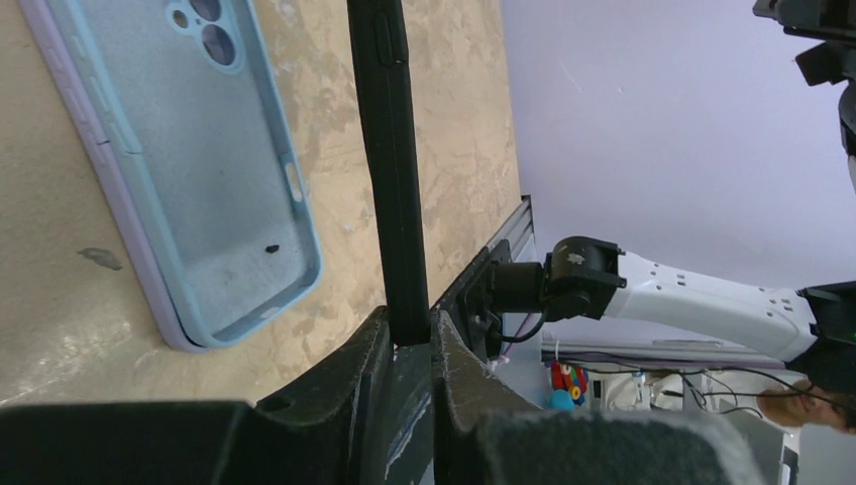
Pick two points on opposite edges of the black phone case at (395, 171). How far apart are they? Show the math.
True span: about 1.2 cm
Edges: (370, 174), (417, 169)
Span in pixels = sqrt((417 - 370)^2 + (174 - 169)^2) = 47 px
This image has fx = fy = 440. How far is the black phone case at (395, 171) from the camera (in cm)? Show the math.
Distance = focal length * true span / span in pixels = 440 * 1.2 / 47 = 11.2 cm
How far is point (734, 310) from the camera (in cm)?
43.7
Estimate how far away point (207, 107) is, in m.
0.175
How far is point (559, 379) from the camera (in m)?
0.891
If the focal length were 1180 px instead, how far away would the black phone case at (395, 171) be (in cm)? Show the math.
Distance = focal length * true span / span in pixels = 1180 * 1.2 / 47 = 30.1 cm
